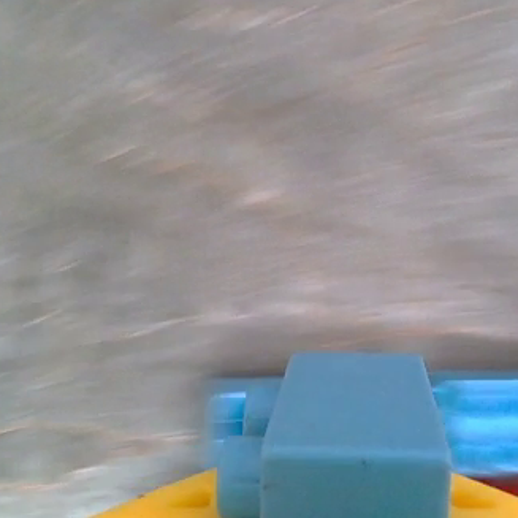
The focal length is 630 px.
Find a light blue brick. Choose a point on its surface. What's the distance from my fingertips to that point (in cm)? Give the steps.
Where the fingertips would meet: at (331, 502), depth ≈ 9.4 cm
Light blue brick: at (357, 477), depth ≈ 6.3 cm
Forward = object depth - fingertip depth = 6.3 - 9.4 = -3.1 cm
Right of the fingertips ≈ 0.2 cm
Down from the fingertips ≈ -1.4 cm
Total distance = sqrt(forward^2 + right^2 + down^2) = sqrt((-3.1)^2 + 0.2^2 + (-1.4)^2) = 3.4 cm
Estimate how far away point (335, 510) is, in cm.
6.3
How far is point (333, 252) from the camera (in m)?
0.201
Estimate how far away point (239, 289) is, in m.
0.190
